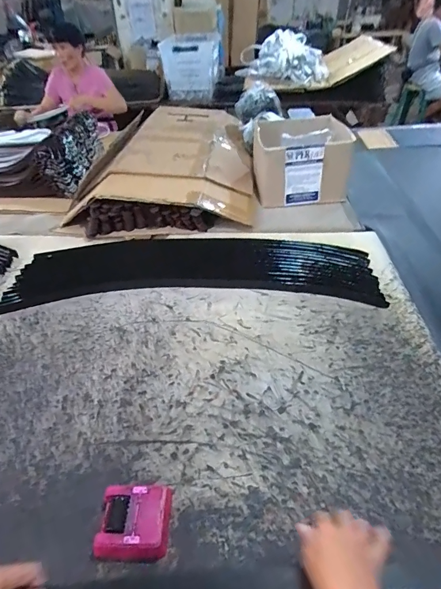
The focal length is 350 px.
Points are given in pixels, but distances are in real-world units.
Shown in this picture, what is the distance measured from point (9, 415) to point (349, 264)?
98.3 centimetres

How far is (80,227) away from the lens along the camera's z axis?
1282 mm

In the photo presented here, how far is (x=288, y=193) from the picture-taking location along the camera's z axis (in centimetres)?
140.9

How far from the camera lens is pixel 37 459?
27.01 inches

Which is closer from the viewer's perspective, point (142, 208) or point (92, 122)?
point (142, 208)

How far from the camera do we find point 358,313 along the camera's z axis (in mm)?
959

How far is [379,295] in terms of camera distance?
3.258 ft

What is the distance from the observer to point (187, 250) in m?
1.178

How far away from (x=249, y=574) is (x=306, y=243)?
3.024ft

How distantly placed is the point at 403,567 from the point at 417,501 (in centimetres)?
11.0

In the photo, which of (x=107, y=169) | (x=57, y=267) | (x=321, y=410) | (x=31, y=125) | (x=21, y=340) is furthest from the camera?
(x=31, y=125)

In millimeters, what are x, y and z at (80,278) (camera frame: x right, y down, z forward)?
(-443, -50, 1122)

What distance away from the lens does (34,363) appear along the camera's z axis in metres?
0.860

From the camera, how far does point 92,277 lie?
1129mm

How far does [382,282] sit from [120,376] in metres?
0.772

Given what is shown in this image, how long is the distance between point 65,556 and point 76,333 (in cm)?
49.4

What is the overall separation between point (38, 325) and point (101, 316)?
0.531ft

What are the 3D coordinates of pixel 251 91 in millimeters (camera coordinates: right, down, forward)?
(169, -1090, 1900)

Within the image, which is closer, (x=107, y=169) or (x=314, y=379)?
(x=314, y=379)

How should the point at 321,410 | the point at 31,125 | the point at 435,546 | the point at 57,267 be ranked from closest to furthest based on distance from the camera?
1. the point at 435,546
2. the point at 321,410
3. the point at 57,267
4. the point at 31,125

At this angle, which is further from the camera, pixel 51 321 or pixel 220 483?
pixel 51 321

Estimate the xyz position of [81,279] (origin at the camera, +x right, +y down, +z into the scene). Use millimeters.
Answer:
(-442, -47, 1123)

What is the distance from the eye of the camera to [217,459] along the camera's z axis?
67.5 cm
